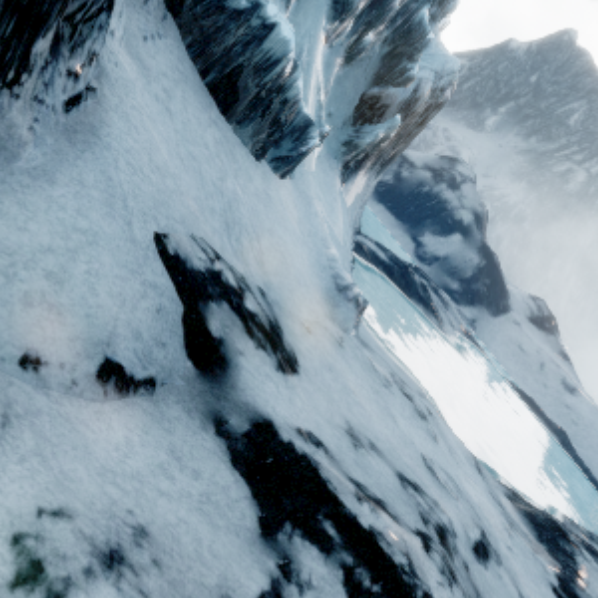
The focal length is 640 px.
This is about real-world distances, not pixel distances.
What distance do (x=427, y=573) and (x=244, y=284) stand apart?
3.81 m

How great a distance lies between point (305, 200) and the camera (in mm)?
13043

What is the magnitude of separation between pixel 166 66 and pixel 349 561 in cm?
638

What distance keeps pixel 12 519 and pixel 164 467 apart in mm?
1578

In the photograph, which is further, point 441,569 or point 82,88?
point 441,569

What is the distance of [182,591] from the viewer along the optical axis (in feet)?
12.7

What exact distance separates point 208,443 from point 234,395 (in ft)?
2.70

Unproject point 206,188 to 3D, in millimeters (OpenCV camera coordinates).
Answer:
(-1252, -1436, 8310)

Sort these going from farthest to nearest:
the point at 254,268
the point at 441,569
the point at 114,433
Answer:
the point at 254,268 > the point at 441,569 > the point at 114,433

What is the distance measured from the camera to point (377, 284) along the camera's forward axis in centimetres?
2426

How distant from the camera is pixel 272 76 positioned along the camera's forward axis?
9553 millimetres

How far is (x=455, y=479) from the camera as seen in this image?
1128cm

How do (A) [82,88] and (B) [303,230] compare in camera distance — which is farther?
(B) [303,230]

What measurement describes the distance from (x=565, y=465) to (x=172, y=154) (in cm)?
3020

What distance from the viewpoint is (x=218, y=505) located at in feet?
16.1

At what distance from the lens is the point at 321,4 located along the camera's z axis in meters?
13.4

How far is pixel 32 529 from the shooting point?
10.8 ft

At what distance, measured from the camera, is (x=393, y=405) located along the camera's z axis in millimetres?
11166

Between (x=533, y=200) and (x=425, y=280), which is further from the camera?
(x=533, y=200)

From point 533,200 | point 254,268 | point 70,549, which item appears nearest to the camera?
point 70,549

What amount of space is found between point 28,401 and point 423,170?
45082mm

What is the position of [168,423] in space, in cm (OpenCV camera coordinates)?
(-110, 104, 516)

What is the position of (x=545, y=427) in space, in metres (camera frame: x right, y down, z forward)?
(12.33, 6.71, 35.02)
